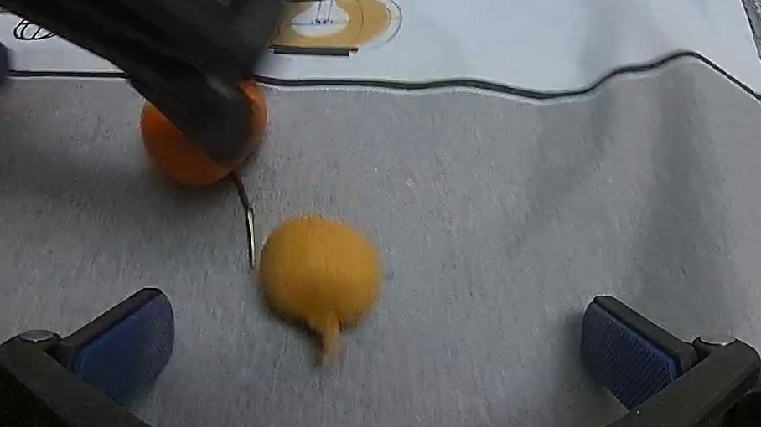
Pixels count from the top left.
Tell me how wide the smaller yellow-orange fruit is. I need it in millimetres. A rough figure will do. Close to 32 mm.
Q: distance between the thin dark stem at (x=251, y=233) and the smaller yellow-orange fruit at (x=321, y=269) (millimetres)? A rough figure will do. It comes to 33 mm.
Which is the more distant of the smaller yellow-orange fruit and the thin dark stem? I'd go with the thin dark stem.
